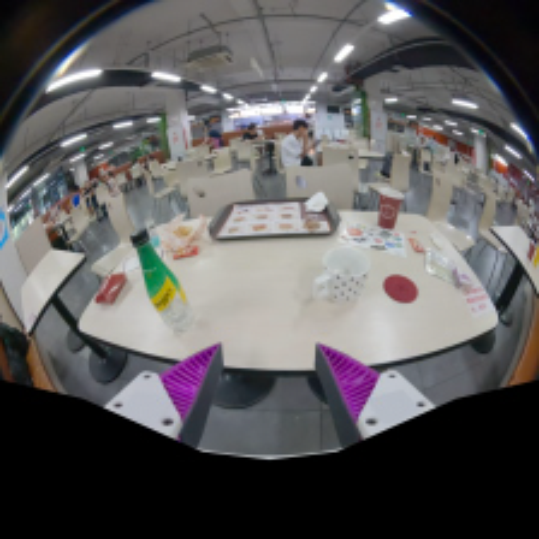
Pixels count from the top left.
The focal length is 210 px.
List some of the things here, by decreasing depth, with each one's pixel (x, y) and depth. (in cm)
- beige chair: [222, 162], 299.1 cm
- beige chair: [398, 179], 162.9 cm
- beige chair: [119, 217], 122.6 cm
- beige chair: [208, 196], 96.6 cm
- beige chair: [335, 181], 93.0 cm
- white crumpled napkin: [316, 203], 74.2 cm
- brown serving tray: [330, 215], 66.0 cm
- crumpled food wrapper: [174, 234], 59.9 cm
- red small packet: [188, 251], 59.4 cm
- red paper cup: [391, 200], 55.7 cm
- red small packet: [111, 287], 46.3 cm
- red round coaster: [403, 289], 40.8 cm
- white polka dot mug: [345, 277], 35.0 cm
- green plastic bottle: [167, 294], 31.1 cm

